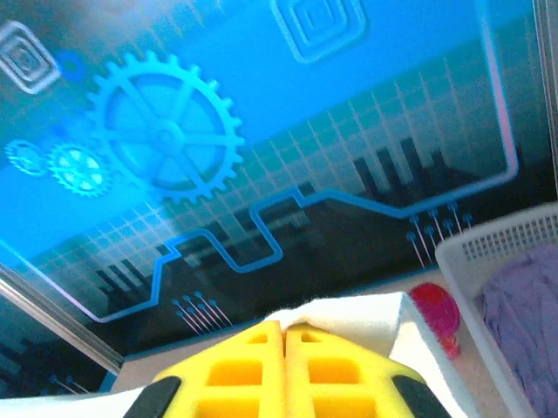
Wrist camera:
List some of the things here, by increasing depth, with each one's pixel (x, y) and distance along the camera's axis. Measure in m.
red plastic object: [439, 310], 0.519 m
purple cloth: [520, 303], 0.544 m
white plastic basket: [466, 260], 0.610 m

